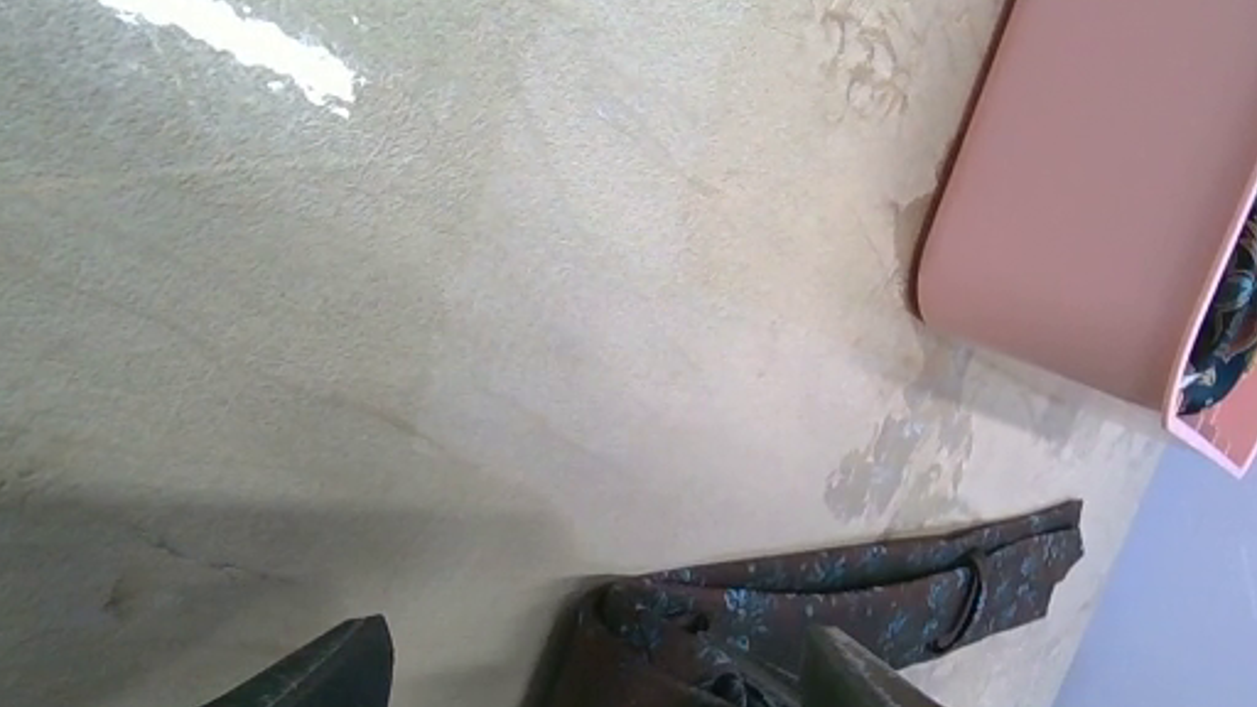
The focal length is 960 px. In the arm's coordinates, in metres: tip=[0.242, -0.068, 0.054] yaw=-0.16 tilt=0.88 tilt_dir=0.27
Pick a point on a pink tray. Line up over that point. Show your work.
Pink tray: at (1199, 20)
Spot straight below the gripper: (405, 522)
Gap right in the picture ≈ 0.217 m
Gap up in the picture ≈ 0.079 m
Picture right, in the arm's axes = (cos(yaw), sin(yaw)) = (cos(-0.16), sin(-0.16)) = (0.987, -0.159)
Picture up, in the arm's axes = (-sin(yaw), cos(yaw)) = (0.159, 0.987)
Move = gap right × picture right + gap up × picture up = 0.217 × (0.987, -0.159) + 0.079 × (0.159, 0.987) = (0.227, 0.043) m
Goal = tip + move = (0.242, -0.068) + (0.227, 0.043) = (0.469, -0.025) m
Length of the move = √(0.227² + 0.043²) = 0.231 m
Lined up before moving (within 0.02 m)? 0.231 ≥ 0.02, so no
